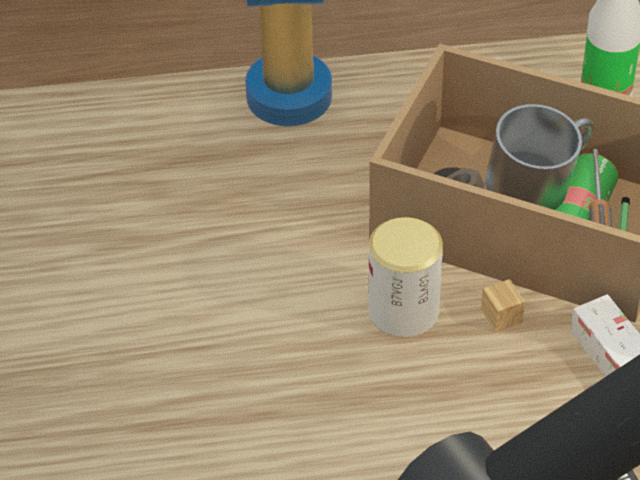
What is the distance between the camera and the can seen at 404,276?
around 1.71 meters
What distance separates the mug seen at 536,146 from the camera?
around 1.87 meters
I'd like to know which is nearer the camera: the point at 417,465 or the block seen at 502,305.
the point at 417,465
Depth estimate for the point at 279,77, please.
around 1.97 meters
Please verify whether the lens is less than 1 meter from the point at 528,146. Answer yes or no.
no
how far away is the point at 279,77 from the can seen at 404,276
around 0.36 meters
